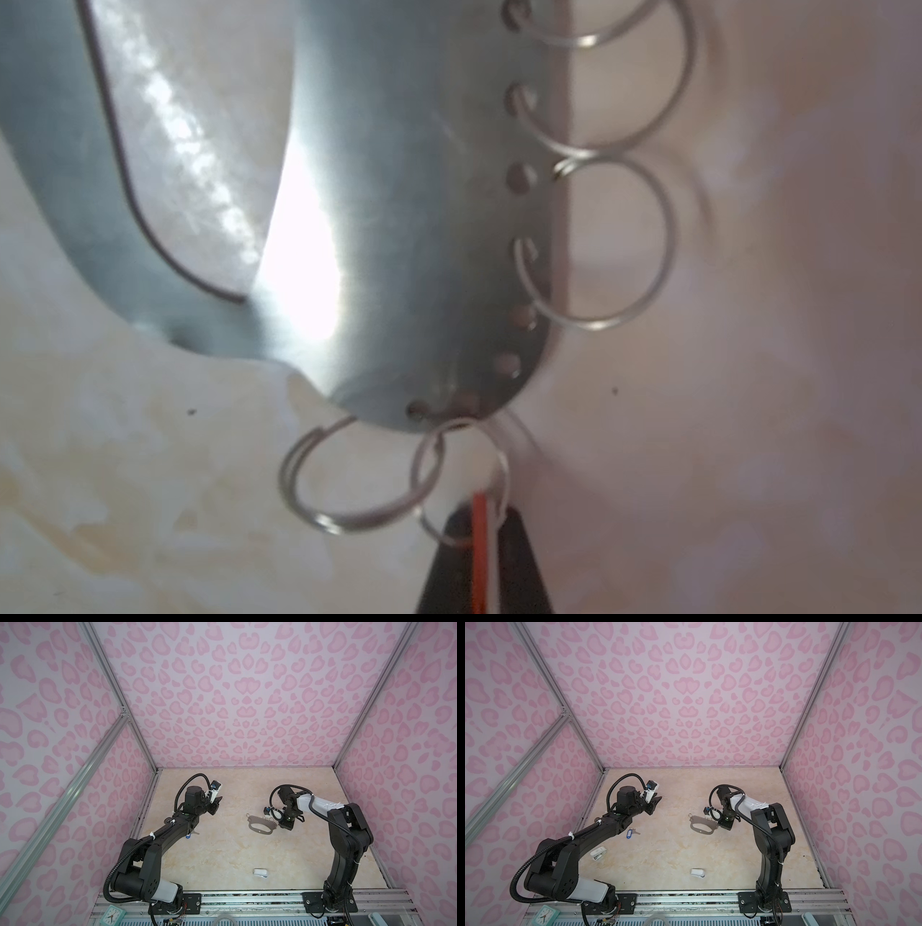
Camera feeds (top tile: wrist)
measured fingertip distance to the orange-red tag at (478,567):
1.6 centimeters
